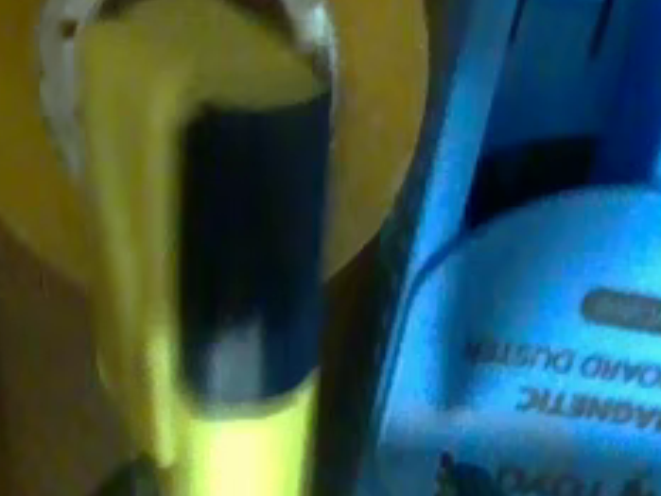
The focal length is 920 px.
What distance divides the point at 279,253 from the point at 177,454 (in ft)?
0.067

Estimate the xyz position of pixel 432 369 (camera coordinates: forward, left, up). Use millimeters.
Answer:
(104, -11, -13)

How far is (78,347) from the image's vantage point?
0.422ft

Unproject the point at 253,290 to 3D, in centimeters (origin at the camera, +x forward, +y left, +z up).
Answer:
(6.7, 0.6, -0.3)

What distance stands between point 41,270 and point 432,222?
0.056m

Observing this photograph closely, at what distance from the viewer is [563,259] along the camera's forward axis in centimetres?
9.9

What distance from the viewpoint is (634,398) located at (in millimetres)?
106

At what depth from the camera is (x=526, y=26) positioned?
0.102 m

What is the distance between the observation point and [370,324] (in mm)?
114

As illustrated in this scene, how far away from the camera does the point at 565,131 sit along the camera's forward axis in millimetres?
106

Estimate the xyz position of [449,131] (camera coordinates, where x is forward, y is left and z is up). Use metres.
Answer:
(0.097, -0.012, 0.012)

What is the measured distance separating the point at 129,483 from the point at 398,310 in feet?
0.113

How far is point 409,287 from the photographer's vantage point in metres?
0.102

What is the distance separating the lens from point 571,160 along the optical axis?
0.353 ft

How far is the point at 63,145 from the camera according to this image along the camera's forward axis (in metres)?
0.092

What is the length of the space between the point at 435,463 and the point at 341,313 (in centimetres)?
2.4
